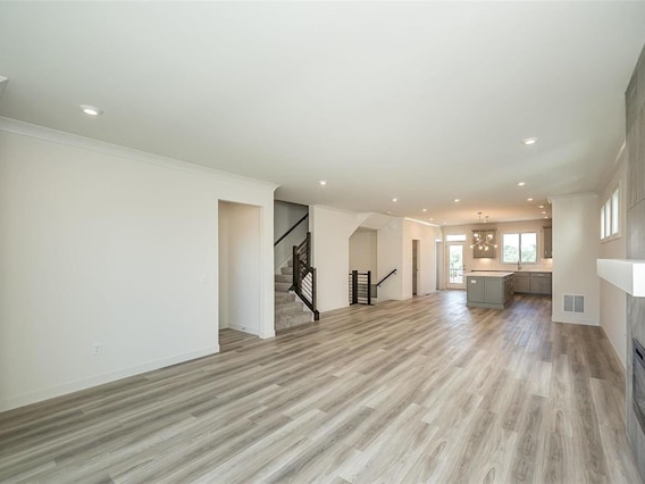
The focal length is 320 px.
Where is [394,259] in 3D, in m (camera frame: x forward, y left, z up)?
(10.33, -2.34, -0.57)

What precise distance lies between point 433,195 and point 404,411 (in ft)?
16.1

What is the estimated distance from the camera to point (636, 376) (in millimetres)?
2226

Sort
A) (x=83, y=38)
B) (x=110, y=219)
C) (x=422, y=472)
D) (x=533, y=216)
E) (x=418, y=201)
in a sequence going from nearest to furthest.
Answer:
1. (x=83, y=38)
2. (x=422, y=472)
3. (x=110, y=219)
4. (x=418, y=201)
5. (x=533, y=216)

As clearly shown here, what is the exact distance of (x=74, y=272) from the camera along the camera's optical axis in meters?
3.45

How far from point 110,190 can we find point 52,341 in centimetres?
177

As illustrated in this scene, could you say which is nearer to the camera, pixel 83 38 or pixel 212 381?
pixel 83 38

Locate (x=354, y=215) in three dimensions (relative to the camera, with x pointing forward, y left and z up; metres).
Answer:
(9.25, -0.94, 0.78)

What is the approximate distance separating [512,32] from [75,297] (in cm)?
454

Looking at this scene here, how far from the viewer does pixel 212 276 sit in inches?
191

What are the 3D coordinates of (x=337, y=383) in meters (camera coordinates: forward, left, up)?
(3.70, -0.18, -1.65)

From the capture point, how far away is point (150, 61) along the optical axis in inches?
81.6

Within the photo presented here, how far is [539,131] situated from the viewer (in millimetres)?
3330

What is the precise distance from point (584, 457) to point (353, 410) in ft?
5.83

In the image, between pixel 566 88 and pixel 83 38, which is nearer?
pixel 83 38

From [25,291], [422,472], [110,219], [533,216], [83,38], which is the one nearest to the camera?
[83,38]

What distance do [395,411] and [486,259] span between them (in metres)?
11.4

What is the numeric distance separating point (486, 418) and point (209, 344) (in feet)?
12.2

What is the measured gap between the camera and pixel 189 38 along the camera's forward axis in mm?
1844

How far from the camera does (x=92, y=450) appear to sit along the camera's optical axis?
96.2 inches

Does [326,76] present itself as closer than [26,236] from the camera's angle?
Yes

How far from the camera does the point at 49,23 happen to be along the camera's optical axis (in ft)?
5.70

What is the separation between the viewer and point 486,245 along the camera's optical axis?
12582 mm
